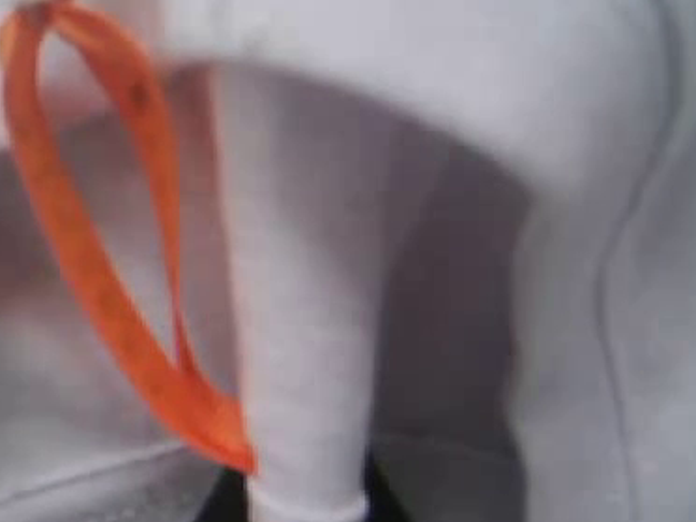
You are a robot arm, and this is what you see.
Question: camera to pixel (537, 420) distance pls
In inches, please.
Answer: 4.8

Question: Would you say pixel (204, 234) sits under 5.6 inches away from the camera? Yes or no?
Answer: Yes.

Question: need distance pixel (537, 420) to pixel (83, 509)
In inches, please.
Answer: 2.4

